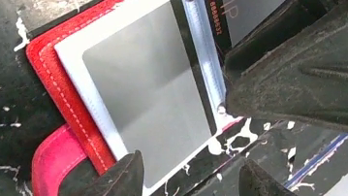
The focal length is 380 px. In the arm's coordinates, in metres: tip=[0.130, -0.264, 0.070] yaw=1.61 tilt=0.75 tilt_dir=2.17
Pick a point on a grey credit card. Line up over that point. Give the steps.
Grey credit card: at (148, 78)
Spot straight below the gripper: (133, 120)
Offset right in the image ≈ 0.010 m
Offset up in the image ≈ 0.019 m
Image right, in the arm's axes = (cos(yaw), sin(yaw)) = (cos(1.61), sin(1.61)) = (-0.039, 0.999)
Image up, in the arm's axes = (-sin(yaw), cos(yaw)) = (-0.999, -0.039)
Move = offset right × image right + offset up × image up = 0.010 × (-0.039, 0.999) + 0.019 × (-0.999, -0.039) = (-0.019, 0.009) m
Target = tip + move = (0.130, -0.264) + (-0.019, 0.009) = (0.111, -0.255) m
Distance to move = √((-0.019)² + 0.009²) = 0.021 m
Already lined up (within 0.02 m)? 0.021 ≥ 0.02, so no
